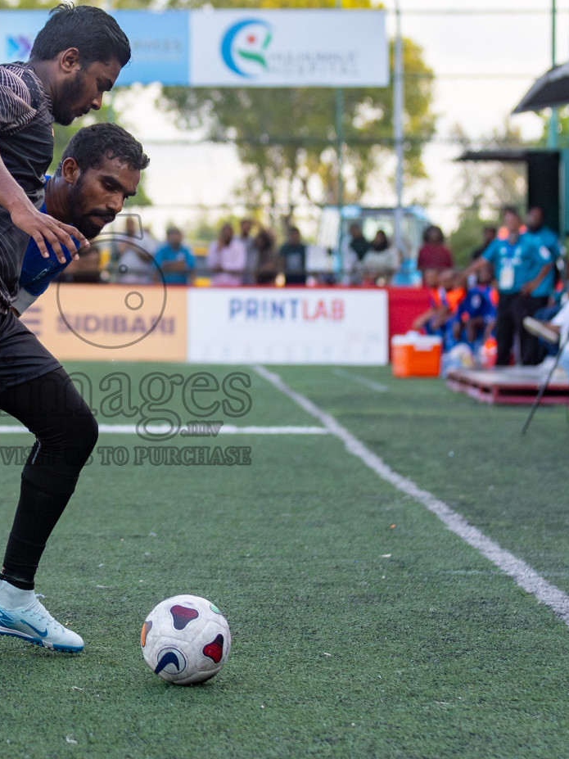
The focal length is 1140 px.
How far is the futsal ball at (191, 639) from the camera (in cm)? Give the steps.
Edges: (140, 639), (231, 639)
Actual size ≈ 24.9 cm
Size in the image = 231 − 140 = 91 px
Distance from the camera = focal length × actual size ÷ size in the image = 1140 × 24.9 ÷ 91 = 311.9 cm
